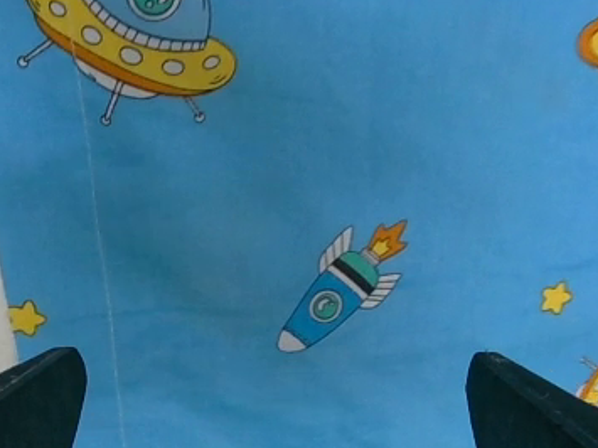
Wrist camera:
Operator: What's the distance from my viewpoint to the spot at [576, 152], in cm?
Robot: 22.7 cm
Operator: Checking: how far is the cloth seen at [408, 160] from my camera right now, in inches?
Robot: 8.5 in
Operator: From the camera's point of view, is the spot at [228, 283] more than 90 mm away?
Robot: yes
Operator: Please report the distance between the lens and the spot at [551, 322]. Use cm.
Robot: 24.9 cm
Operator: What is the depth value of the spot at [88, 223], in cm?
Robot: 19.9 cm
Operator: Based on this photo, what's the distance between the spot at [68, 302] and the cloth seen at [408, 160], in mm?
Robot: 117 mm
